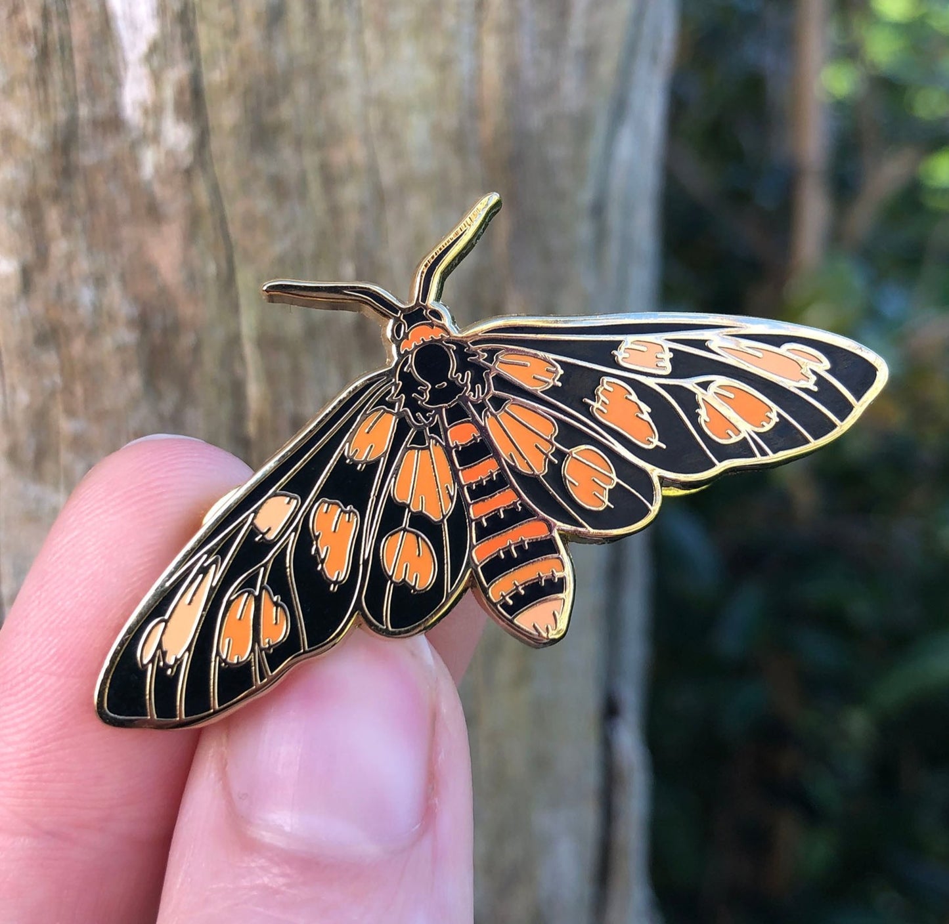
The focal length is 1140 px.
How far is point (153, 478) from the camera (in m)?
0.076
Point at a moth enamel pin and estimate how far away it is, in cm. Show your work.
Pixel: (466, 478)
Opposite edges: (108, 660), (836, 336)
Apparent span = sqrt((836 - 108)**2 + (660 - 336)**2) = 797 px
Physical span ~ 5.1 cm
Depth = focal length * physical span / apparent span = 1140 * 5.1 / 797 = 7.3 cm
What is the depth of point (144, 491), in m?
0.076
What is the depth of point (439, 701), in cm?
7.4
